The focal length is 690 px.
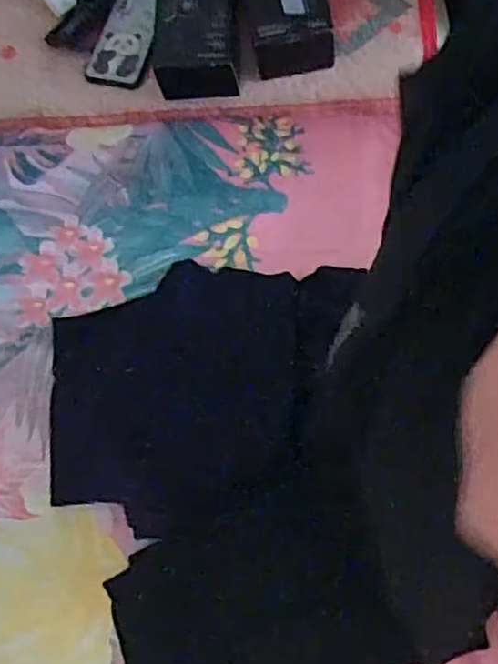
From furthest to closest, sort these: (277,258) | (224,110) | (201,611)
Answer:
1. (224,110)
2. (277,258)
3. (201,611)

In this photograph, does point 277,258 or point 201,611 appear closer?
point 201,611

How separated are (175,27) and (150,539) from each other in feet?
1.966

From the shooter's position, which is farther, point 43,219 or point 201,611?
point 43,219

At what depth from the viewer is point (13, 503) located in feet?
2.464

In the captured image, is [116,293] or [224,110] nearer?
[116,293]

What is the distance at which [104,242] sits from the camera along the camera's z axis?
2.672 ft

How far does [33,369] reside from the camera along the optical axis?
0.779m

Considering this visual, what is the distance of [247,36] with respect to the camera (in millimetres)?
827

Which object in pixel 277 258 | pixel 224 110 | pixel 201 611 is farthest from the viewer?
pixel 224 110

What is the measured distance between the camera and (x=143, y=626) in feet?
2.304

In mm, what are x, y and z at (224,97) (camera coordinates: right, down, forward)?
(-32, -307, 882)

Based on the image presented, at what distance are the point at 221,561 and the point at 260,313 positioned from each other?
0.260 meters

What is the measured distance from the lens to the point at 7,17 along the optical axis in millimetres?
922

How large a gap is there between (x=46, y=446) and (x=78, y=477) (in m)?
0.052

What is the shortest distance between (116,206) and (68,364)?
19.4cm

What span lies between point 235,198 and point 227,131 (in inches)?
3.73

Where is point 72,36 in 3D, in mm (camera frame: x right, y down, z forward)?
(-241, -404, 928)

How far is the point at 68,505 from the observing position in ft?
2.416

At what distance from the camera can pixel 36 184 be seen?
84.0 centimetres

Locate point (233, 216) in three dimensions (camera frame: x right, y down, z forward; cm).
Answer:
(-1.8, -13.9, 81.3)

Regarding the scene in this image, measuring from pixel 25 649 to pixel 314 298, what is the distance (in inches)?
17.79

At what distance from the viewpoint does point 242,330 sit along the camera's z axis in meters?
0.773
